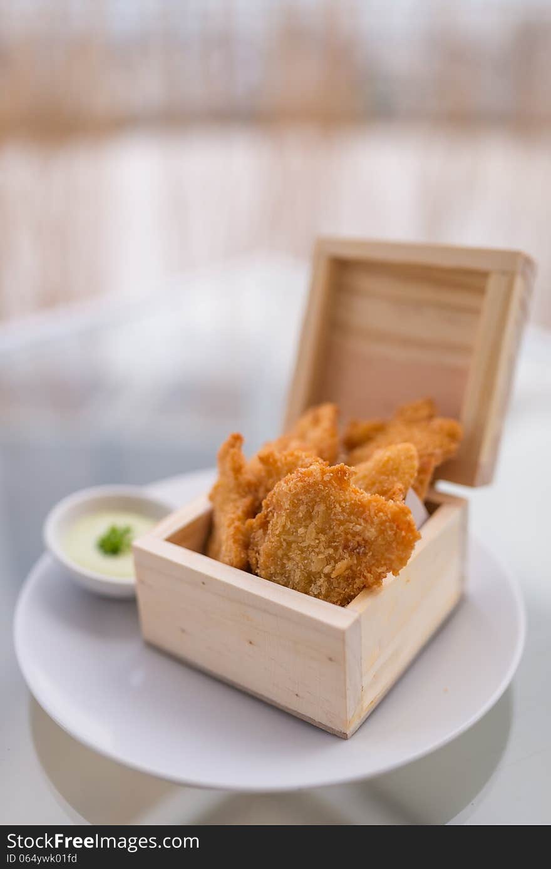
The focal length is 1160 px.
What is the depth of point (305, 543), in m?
0.520
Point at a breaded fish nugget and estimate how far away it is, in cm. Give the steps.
Location: (329, 534)
Opposite edges: (247, 528), (414, 541)
Size in the image = sqrt((414 - 247)^2 + (541 - 528)^2) = 168 px
True size: about 7.4 cm
Depth = focal length * true size / size in the image = 1160 * 7.4 / 168 = 51.1 cm
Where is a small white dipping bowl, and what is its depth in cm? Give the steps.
Location: (97, 505)
Opposite edges: (71, 576), (129, 486)
Size in the image = sqrt((129 - 71)^2 + (576 - 486)^2) = 107 px
True size: about 6.0 cm
Depth = focal length * true size / size in the image = 1160 * 6.0 / 107 = 65.0 cm
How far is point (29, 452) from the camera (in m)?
0.785
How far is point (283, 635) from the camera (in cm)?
51.0
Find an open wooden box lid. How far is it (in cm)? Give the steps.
Location: (414, 338)
Opposite edges: (308, 305), (514, 366)
Size in the image = sqrt((514 - 308)^2 + (366 - 305)^2) = 215 px
True size: about 11.8 cm
Depth = focal length * true size / size in the image = 1160 * 11.8 / 215 = 63.7 cm
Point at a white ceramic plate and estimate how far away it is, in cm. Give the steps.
Location: (230, 721)
Opposite edges: (29, 683), (501, 690)
Size in the image = sqrt((501 - 29)^2 + (690 - 683)^2) = 472 px
True size: about 21.7 cm
Depth = focal length * true size / size in the image = 1160 * 21.7 / 472 = 53.3 cm
